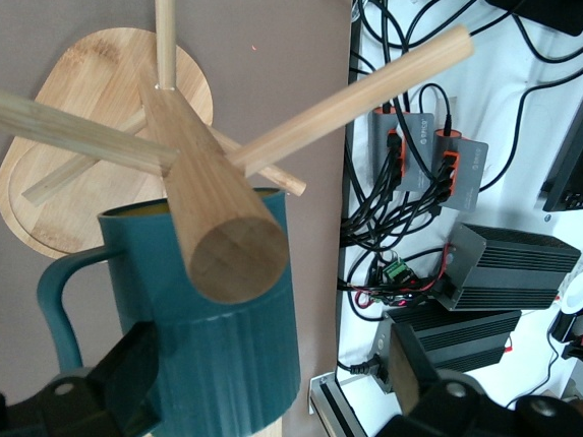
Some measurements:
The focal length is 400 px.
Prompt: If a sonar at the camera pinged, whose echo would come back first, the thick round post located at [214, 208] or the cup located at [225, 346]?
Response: the thick round post

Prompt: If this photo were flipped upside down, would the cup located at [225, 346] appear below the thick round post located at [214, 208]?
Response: no

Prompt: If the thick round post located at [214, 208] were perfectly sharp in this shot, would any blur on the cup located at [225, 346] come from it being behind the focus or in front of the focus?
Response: behind the focus

